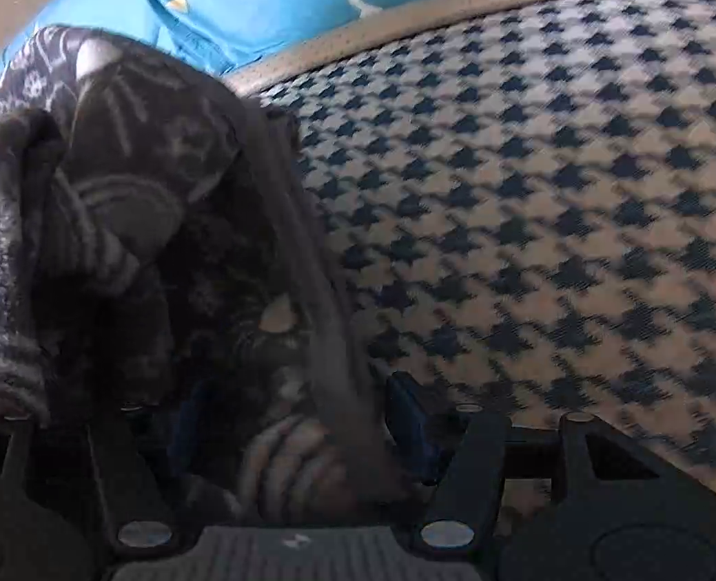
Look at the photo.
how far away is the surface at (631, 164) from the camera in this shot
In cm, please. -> It's about 16.1cm away.
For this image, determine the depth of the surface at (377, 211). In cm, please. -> About 21.3cm from the camera.
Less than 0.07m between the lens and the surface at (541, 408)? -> no
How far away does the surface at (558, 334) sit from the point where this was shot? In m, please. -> Its depth is about 0.148m.
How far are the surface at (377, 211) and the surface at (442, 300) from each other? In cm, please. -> It comes to 5.6cm.
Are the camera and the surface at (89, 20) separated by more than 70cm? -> no
